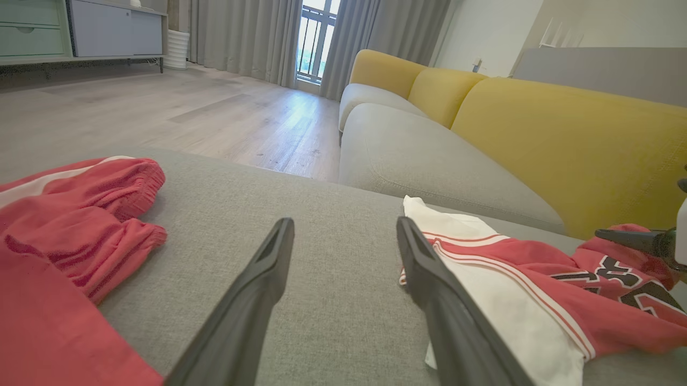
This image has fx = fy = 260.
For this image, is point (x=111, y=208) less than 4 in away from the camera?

No.

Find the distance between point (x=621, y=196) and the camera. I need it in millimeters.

I'd say 595 mm.

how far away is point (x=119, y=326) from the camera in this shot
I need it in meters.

It's roughly 0.15 m from the lens.

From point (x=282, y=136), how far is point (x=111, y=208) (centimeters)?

155 cm or so.

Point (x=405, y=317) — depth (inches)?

Maybe 8 in.

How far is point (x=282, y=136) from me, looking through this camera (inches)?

66 in or so.

